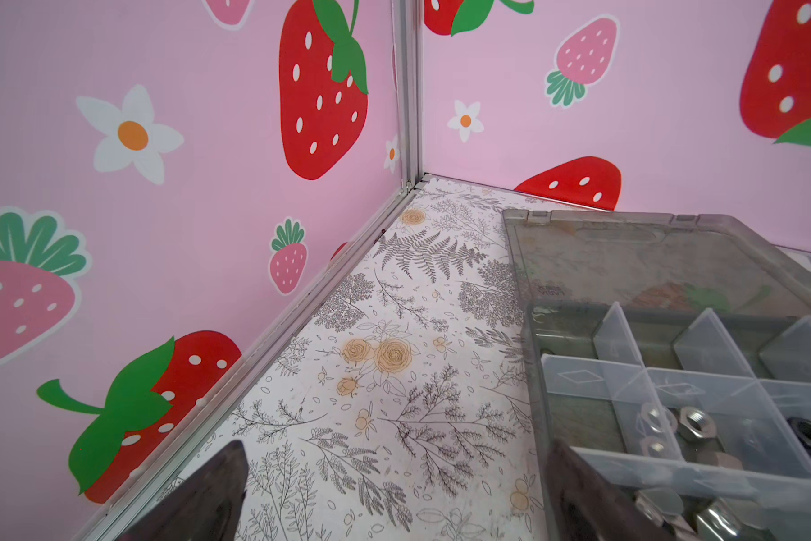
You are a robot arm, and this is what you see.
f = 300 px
the silver nut near 696,429 lateral displacement relative to the gripper (cm; count left as positive):
-24
fingers to the silver nut near 696,429 forward along the tool axis (cm):
11
